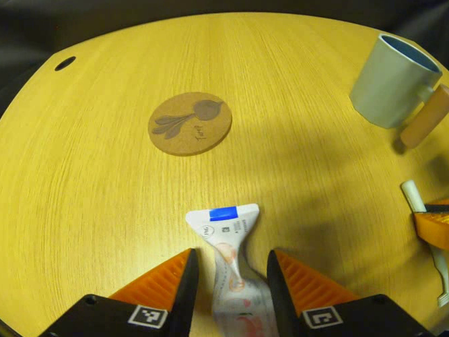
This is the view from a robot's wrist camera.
Tell me the distance from the viewpoint to the white toothpaste tube.
[a] 10.0 centimeters
[b] 4.8 centimeters
-> [a] 10.0 centimeters
Let's figure out how wide the cork coaster is.
[a] 14.1 centimeters
[b] 7.6 centimeters
-> [b] 7.6 centimeters
